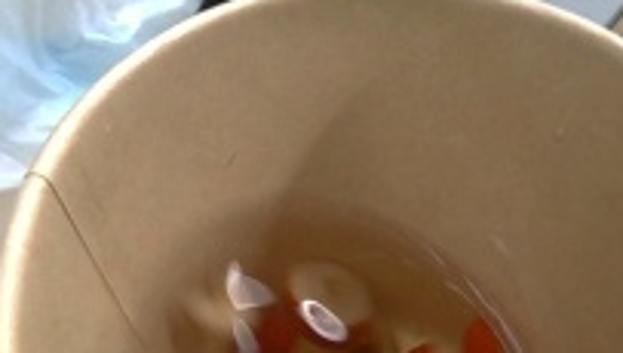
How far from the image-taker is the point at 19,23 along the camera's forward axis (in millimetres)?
191

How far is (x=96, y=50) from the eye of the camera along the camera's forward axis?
0.714 ft

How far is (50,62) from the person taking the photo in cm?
21.1

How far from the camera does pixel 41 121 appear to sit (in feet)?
0.682

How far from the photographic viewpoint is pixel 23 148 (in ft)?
0.661

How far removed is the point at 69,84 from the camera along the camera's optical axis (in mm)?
220

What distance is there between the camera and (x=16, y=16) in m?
0.189

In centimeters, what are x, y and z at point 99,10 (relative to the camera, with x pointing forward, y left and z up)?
(21.4, 6.7, 5.2)

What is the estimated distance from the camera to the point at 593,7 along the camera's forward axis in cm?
134.8
